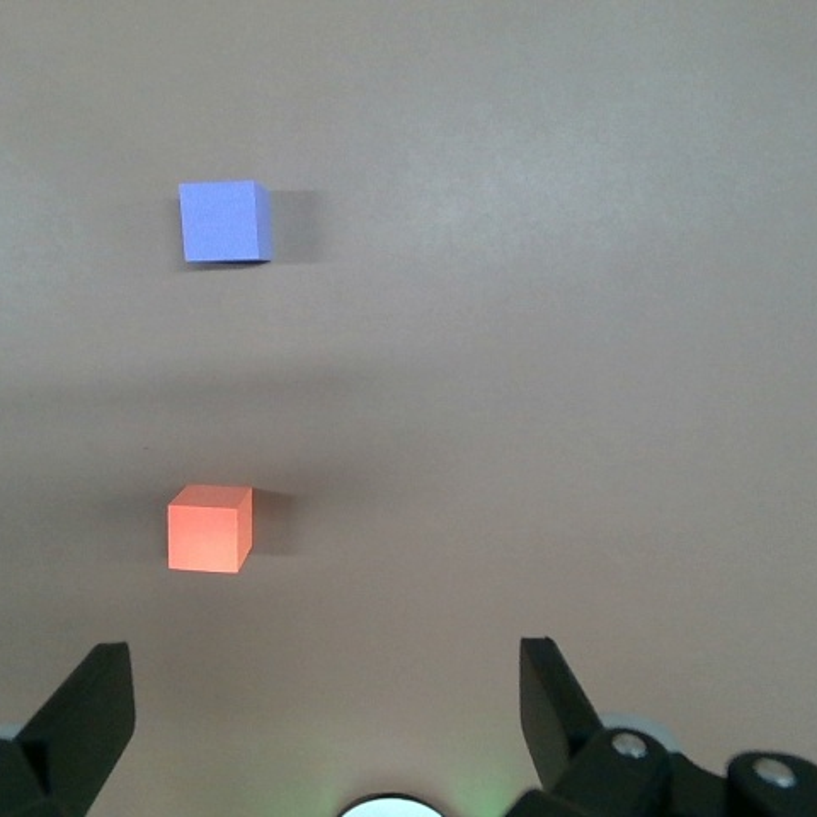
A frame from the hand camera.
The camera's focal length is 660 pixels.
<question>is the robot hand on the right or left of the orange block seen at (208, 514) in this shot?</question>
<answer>right</answer>
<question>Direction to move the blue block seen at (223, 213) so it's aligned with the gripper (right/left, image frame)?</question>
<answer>right</answer>
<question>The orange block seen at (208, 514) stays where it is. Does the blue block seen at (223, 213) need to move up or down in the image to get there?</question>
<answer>down</answer>
